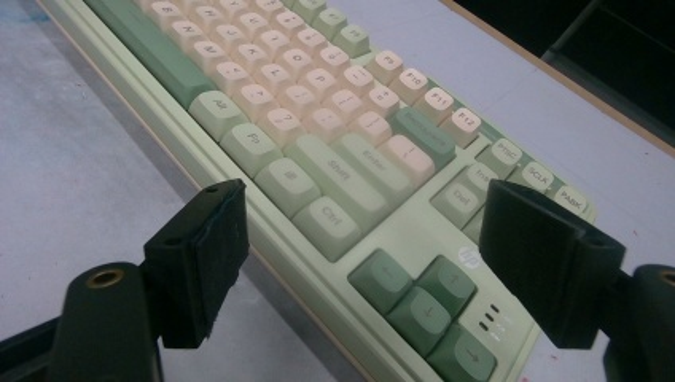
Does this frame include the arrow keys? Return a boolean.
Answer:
True
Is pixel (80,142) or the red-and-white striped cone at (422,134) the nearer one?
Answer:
Red-and-white striped cone not found.
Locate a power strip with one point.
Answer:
Not in view.
